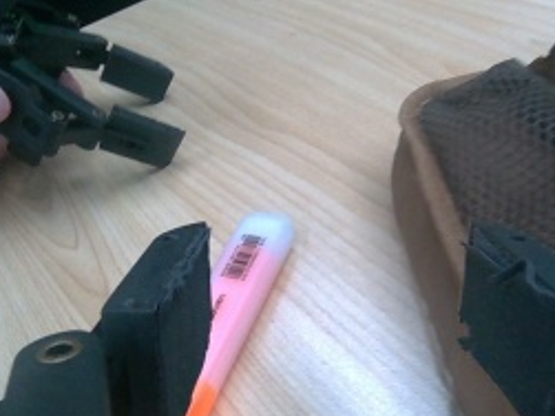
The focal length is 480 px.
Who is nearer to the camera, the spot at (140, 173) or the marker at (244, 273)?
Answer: marker at (244, 273)
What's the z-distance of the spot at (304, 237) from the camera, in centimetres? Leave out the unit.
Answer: 21.7
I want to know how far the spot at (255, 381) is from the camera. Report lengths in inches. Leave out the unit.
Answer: 6.7
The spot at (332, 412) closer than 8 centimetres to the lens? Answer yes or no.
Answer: No
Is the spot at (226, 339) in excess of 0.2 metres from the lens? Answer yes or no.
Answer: No
